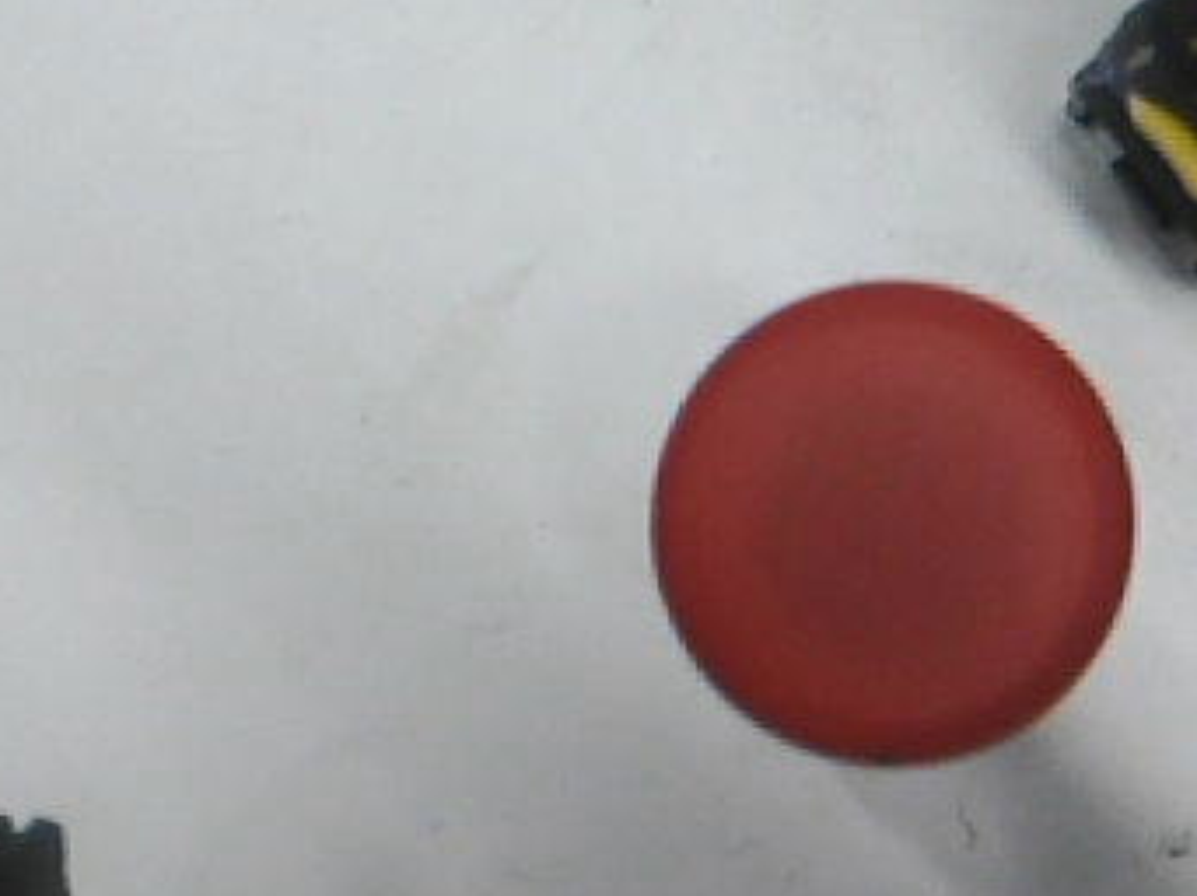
Operator: Set the gripper width for the red button seen at (894, 481): how wide is it?
Robot: 38 millimeters
